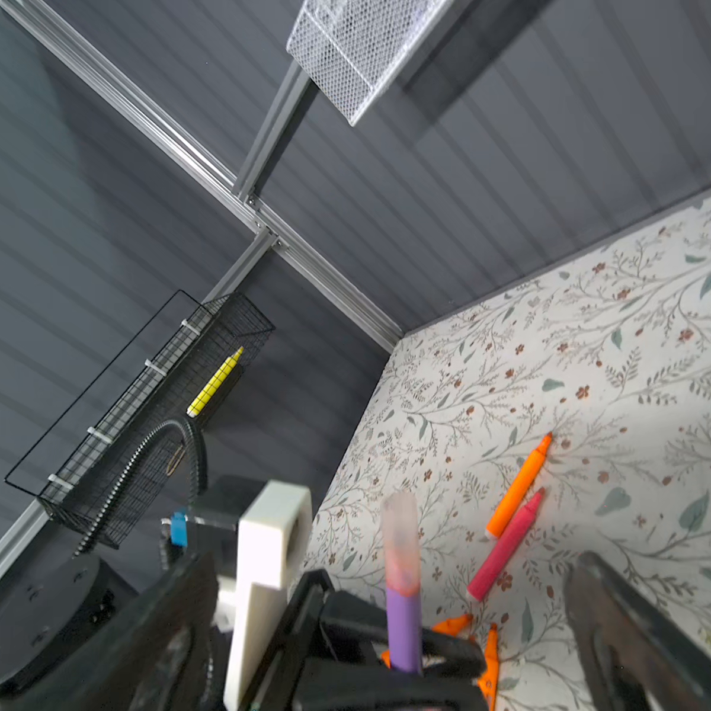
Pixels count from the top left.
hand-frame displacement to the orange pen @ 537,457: right by 16 centimetres, down by 20 centimetres and forward by 26 centimetres
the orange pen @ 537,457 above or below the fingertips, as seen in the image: above
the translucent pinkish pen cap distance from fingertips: 8 centimetres
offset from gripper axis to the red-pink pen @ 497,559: right by 10 centimetres and down by 26 centimetres
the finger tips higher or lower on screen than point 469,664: higher
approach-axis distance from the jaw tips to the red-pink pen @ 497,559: 19 centimetres
